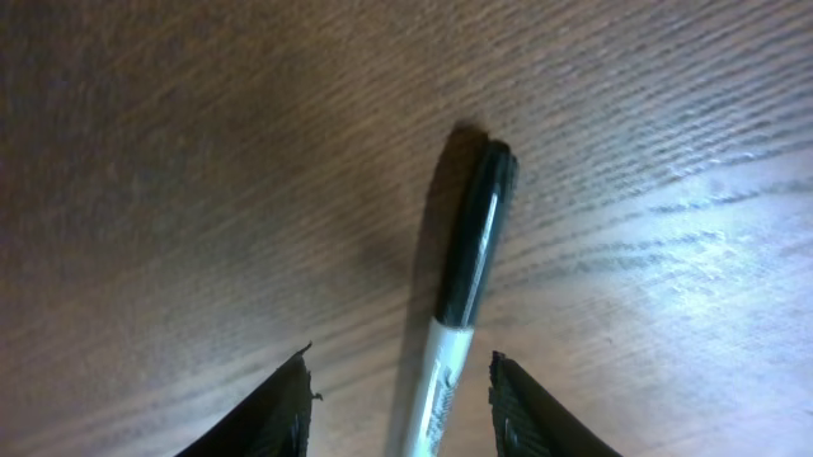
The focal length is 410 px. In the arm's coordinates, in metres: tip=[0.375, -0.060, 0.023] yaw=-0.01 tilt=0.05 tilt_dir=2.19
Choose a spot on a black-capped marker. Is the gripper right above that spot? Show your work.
Black-capped marker: pixel (473, 241)
Where the gripper would land: (406, 298)
Error right in the picture: about 0.019 m
Error up in the picture: about 0.021 m
Picture right, in the arm's axes = (cos(yaw), sin(yaw)) = (cos(-0.01), sin(-0.01)) = (1.000, -0.010)
Picture up, in the arm's axes = (-sin(yaw), cos(yaw)) = (0.010, 1.000)
Move = error right * picture right + error up * picture up = 0.019 * (1.000, -0.010) + 0.021 * (0.010, 1.000) = (0.019, 0.021) m
Target = tip + move = (0.375, -0.060) + (0.019, 0.021) = (0.394, -0.039) m
Distance to move = sqrt(0.019^2 + 0.021^2) = 0.028 m
Lined up (within 0.02 m)? 0.028 >= 0.02, so no
